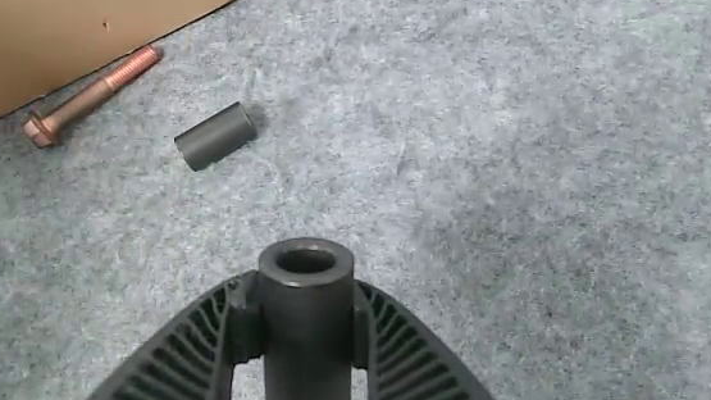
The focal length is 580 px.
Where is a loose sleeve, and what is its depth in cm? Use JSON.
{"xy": [215, 135], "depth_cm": 25.7}
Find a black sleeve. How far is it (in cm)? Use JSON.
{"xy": [305, 327], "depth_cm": 11.9}
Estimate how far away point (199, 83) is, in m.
0.290
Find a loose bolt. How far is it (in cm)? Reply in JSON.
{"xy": [91, 96], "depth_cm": 28.8}
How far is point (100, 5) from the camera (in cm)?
27.4
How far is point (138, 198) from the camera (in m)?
0.269
